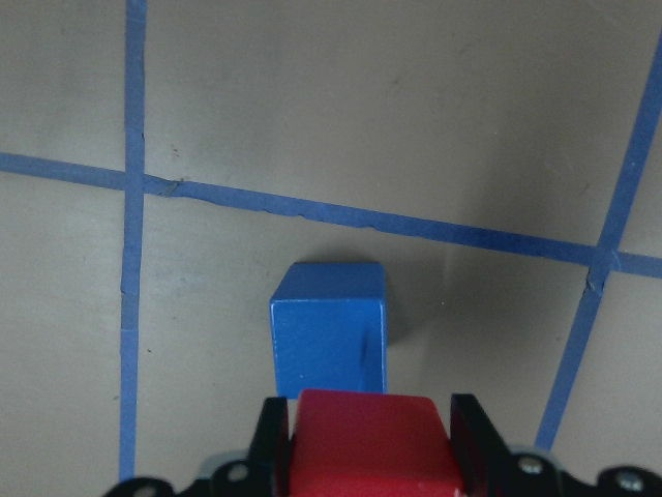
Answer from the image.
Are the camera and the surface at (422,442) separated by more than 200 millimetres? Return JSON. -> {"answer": false}
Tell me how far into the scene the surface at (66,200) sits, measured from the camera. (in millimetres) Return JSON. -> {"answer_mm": 252}
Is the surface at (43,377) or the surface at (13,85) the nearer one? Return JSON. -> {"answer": "surface at (13,85)"}
